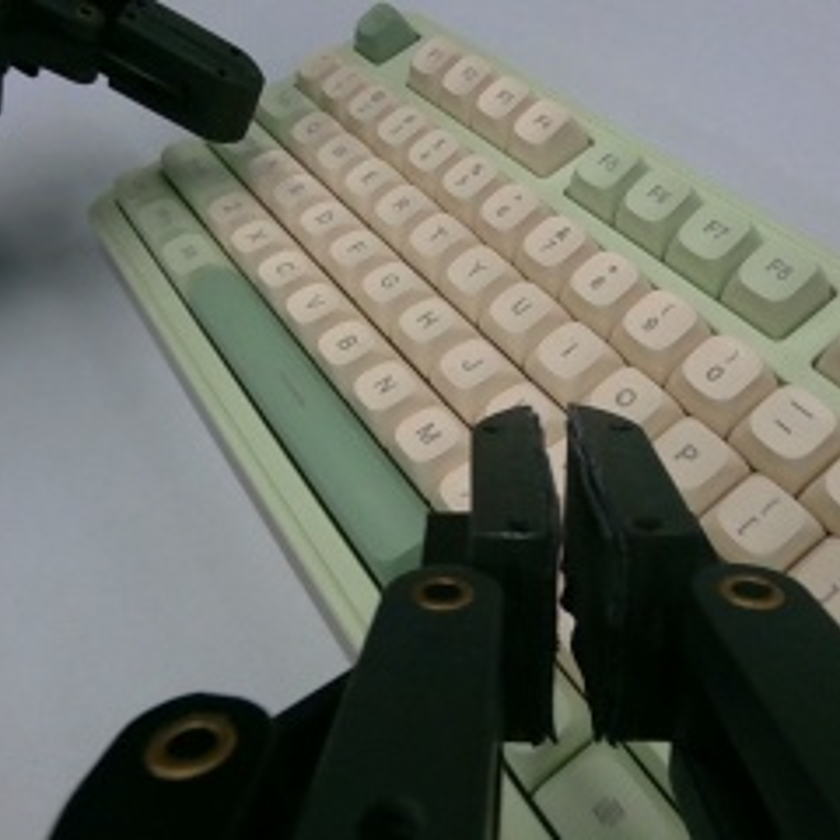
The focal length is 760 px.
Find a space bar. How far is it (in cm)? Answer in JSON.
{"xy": [369, 498], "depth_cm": 16.8}
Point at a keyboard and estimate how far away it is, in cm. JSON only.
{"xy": [418, 264], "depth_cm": 20.9}
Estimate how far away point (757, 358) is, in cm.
16.0
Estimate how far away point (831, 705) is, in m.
0.052
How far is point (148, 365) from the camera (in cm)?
24.4
